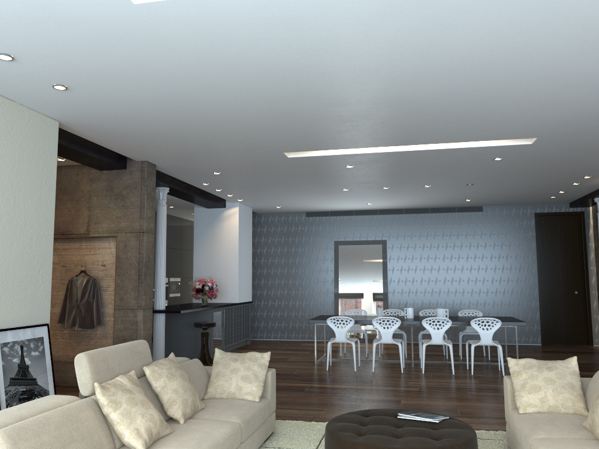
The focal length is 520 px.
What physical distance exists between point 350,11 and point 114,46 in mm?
1649

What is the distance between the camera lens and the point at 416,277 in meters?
11.6

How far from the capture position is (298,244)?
12.2m

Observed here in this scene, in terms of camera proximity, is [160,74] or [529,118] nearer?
[160,74]

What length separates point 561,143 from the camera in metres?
6.21

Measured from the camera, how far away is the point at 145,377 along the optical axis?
376 centimetres

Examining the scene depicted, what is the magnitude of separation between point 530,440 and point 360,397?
9.66 ft

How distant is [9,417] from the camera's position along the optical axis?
2649 millimetres

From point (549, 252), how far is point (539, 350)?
224 cm

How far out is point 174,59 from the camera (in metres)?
3.80

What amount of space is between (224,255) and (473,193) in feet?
16.6

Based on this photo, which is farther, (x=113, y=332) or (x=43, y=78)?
(x=113, y=332)

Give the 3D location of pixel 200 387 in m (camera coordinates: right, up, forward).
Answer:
(-0.84, -1.37, 4.37)

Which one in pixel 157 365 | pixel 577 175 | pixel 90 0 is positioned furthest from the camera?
pixel 577 175

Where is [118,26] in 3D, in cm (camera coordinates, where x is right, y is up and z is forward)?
(-115, 126, 329)

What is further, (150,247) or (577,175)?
(577,175)

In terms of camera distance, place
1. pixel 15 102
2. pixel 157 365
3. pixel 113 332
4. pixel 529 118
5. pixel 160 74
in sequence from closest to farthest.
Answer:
pixel 157 365
pixel 160 74
pixel 15 102
pixel 529 118
pixel 113 332

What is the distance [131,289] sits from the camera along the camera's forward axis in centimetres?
682

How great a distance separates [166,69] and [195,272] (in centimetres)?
723

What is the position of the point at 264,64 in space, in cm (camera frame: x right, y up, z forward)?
(-27, 120, 389)

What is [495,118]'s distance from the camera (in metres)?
5.25

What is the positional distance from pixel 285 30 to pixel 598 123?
383cm

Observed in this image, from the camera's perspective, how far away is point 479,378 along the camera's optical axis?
728 cm
